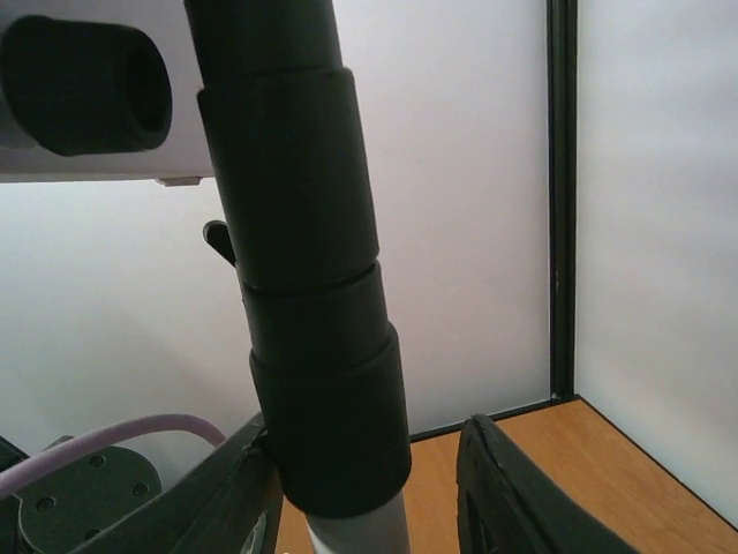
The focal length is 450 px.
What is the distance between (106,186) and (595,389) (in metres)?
0.774

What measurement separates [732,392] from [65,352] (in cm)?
82.9

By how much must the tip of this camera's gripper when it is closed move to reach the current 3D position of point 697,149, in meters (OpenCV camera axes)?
(0.341, -0.163, 0.369)

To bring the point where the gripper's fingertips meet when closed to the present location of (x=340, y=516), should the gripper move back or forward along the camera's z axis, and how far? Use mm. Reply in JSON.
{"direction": "back", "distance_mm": 20}

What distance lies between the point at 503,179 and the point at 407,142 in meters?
0.162

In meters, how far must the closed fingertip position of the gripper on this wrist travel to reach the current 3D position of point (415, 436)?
0.670

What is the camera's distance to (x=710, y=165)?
1.482 ft

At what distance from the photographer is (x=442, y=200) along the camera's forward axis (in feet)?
2.221

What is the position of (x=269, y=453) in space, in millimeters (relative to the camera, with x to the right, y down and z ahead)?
(-18, 31, 79)

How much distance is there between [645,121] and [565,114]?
0.145m

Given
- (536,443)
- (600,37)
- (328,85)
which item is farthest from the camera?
(536,443)

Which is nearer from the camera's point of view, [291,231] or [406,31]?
[291,231]

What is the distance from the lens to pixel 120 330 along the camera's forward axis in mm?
636

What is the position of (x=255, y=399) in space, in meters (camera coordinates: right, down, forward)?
(-0.178, 0.196, 0.708)

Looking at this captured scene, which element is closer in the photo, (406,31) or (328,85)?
(328,85)

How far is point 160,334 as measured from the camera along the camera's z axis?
64.9cm

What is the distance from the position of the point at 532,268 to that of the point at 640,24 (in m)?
0.361

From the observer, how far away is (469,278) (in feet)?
2.366

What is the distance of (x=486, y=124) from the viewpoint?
0.657m

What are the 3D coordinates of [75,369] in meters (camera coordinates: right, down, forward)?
(-0.420, 0.136, 0.640)

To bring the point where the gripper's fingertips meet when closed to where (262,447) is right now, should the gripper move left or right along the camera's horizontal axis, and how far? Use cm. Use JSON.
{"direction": "left", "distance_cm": 2.0}

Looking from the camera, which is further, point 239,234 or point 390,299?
point 390,299

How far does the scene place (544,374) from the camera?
80.4 cm

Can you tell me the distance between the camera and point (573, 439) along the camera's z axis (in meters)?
0.652

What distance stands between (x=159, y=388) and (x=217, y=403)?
0.287 ft

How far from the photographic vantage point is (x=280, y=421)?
0.073 metres

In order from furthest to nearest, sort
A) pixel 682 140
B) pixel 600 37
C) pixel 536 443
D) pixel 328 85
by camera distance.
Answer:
pixel 536 443, pixel 600 37, pixel 682 140, pixel 328 85
